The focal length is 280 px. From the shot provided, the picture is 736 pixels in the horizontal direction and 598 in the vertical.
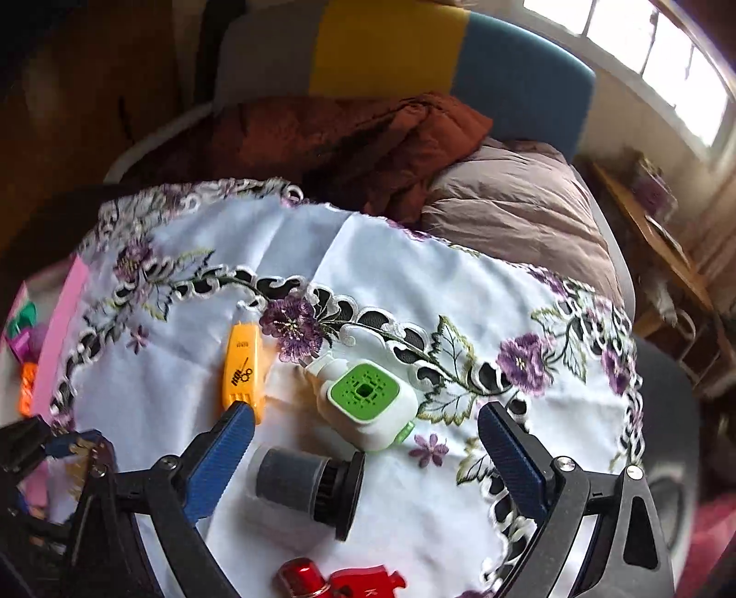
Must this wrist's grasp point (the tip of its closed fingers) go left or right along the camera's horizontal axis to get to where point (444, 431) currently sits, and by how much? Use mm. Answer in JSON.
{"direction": "right", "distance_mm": 58}

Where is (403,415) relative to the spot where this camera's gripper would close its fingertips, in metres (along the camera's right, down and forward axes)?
(0.021, 0.019, 0.031)

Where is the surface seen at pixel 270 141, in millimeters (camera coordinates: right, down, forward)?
(-190, -357, 454)

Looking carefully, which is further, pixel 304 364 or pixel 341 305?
pixel 341 305

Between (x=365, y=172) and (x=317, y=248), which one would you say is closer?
(x=317, y=248)

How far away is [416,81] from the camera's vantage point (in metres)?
0.504

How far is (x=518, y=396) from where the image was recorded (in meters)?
0.214

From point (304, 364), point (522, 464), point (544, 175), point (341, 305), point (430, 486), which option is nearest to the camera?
point (522, 464)

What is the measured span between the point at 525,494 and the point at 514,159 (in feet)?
1.896

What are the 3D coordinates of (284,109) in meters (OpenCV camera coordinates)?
(-0.197, -0.513, 0.519)

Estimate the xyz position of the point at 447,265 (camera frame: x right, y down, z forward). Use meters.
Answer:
(0.084, -0.058, 0.279)

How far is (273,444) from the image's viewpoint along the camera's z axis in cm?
17.8

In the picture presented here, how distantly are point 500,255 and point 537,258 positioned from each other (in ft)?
0.185

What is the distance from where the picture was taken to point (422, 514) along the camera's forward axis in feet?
0.537

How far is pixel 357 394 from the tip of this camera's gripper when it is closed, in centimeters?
3.8

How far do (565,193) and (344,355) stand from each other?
45.2 centimetres

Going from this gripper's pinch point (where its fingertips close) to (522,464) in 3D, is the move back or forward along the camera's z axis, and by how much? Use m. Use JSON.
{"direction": "back", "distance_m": 0.057}

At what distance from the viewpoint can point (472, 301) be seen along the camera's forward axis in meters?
0.258

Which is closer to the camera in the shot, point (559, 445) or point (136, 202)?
point (559, 445)

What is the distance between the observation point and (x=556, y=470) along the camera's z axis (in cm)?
6.0

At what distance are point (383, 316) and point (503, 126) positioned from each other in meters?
0.661

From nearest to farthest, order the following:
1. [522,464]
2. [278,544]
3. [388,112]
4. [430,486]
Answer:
1. [522,464]
2. [278,544]
3. [430,486]
4. [388,112]

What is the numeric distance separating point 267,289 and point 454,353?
171mm

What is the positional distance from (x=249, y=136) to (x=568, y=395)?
673 millimetres

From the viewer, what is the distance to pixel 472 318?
0.817ft

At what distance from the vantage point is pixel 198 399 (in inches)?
7.25

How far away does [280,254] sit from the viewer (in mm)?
262
